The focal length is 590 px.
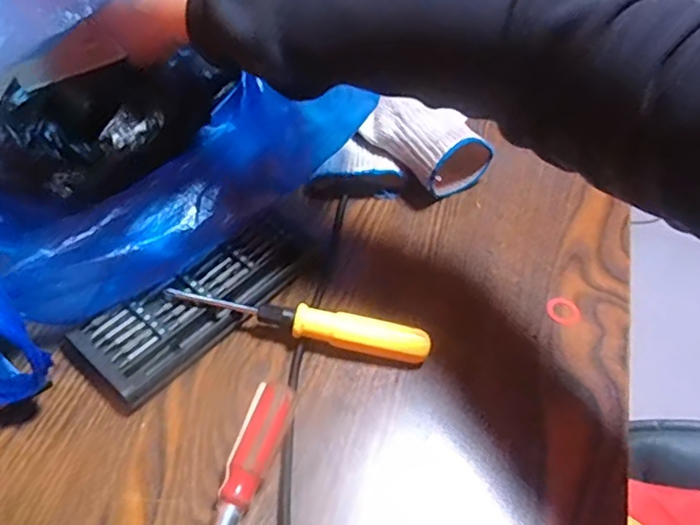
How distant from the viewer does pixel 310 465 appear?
0.31 metres

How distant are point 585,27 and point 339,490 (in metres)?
0.24

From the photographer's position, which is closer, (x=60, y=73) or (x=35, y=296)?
(x=35, y=296)

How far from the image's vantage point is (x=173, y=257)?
0.35 metres

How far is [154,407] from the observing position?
324mm

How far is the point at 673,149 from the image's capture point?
214 millimetres

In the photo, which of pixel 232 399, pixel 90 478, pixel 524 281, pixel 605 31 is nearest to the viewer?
pixel 605 31

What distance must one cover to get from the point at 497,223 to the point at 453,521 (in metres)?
0.21

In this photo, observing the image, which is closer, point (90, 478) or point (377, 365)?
point (90, 478)

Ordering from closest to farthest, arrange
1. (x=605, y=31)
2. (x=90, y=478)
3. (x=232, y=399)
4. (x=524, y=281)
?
(x=605, y=31), (x=90, y=478), (x=232, y=399), (x=524, y=281)

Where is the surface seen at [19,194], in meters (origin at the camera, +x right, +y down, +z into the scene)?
(-0.203, -0.042, 0.360)

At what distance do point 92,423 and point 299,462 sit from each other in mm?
113

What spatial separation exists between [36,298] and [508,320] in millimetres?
276

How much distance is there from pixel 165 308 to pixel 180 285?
0.058ft

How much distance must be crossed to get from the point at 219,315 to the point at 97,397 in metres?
0.08

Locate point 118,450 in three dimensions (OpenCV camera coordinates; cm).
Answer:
(-12.1, 9.9, 30.8)

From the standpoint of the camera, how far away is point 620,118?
0.738 feet

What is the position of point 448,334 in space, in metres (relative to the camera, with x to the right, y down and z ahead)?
(0.061, 0.044, 0.361)

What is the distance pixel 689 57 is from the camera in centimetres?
21.0

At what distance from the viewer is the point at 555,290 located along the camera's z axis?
0.39 meters

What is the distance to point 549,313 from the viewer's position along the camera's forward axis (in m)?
0.38

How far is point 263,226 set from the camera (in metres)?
0.39

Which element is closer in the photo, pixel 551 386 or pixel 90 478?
pixel 90 478
